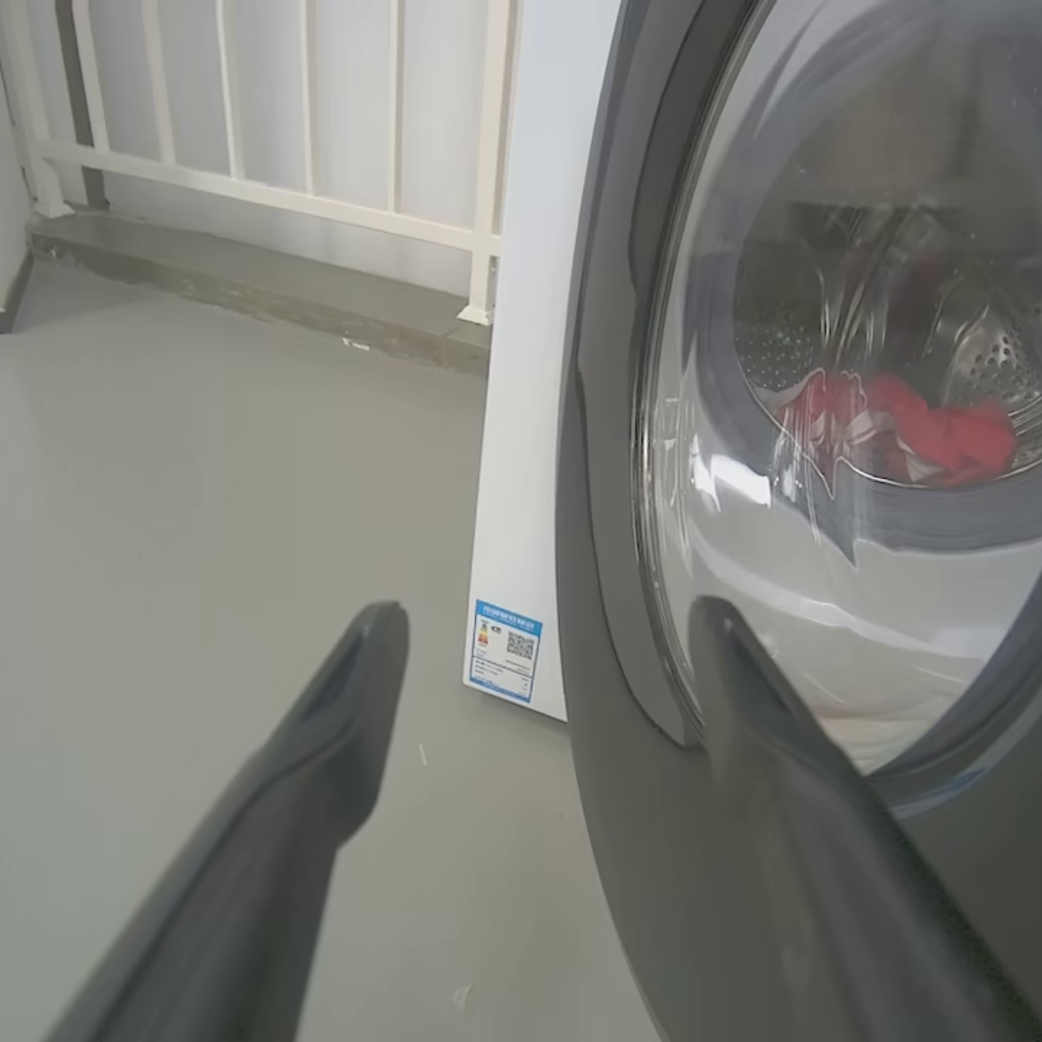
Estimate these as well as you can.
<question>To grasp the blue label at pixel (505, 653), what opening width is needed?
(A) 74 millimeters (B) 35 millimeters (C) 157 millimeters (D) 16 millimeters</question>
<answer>(A)</answer>
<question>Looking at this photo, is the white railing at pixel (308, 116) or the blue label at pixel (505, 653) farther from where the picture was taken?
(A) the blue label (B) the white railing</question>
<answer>(B)</answer>
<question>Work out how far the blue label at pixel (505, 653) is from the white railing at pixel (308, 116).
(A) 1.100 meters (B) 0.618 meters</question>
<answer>(A)</answer>
